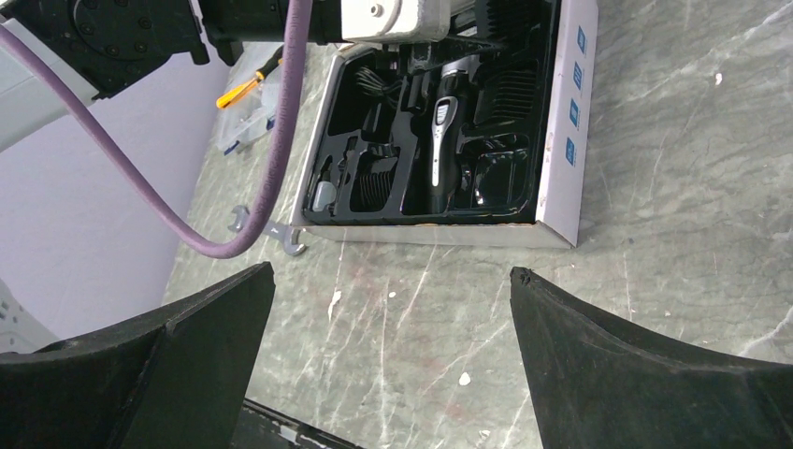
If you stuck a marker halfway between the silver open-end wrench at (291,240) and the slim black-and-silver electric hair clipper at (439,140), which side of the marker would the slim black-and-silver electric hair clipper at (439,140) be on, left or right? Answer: right
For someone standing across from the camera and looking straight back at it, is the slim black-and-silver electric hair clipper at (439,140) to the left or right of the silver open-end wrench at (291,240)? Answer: left
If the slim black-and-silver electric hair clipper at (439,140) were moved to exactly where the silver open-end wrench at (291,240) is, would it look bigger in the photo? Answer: no
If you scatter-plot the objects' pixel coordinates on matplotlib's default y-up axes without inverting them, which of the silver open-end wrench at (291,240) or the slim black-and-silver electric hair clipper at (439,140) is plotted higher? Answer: the silver open-end wrench
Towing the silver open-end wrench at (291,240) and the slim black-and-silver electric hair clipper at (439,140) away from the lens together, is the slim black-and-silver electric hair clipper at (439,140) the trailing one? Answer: yes
